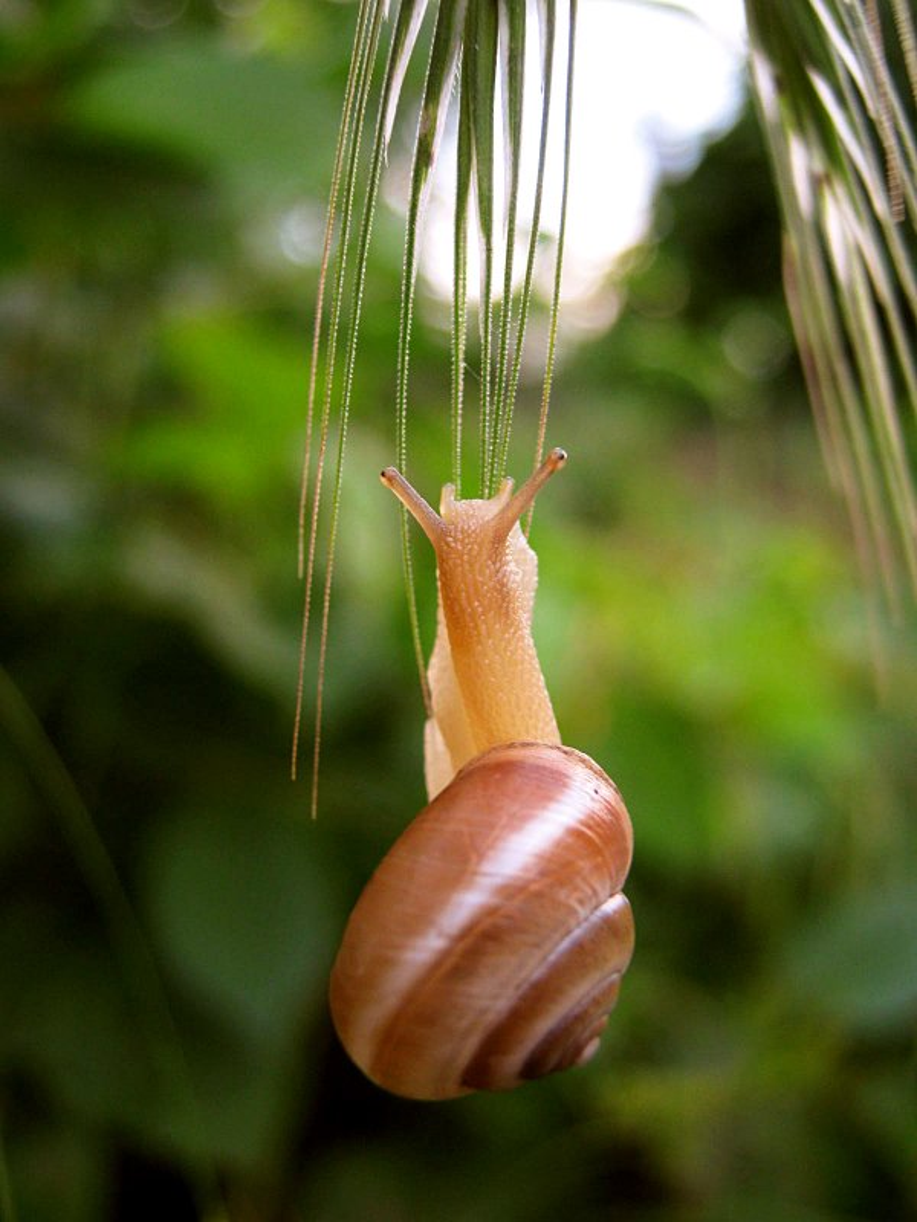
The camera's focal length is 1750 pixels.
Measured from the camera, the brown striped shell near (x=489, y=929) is 8.6 cm away.
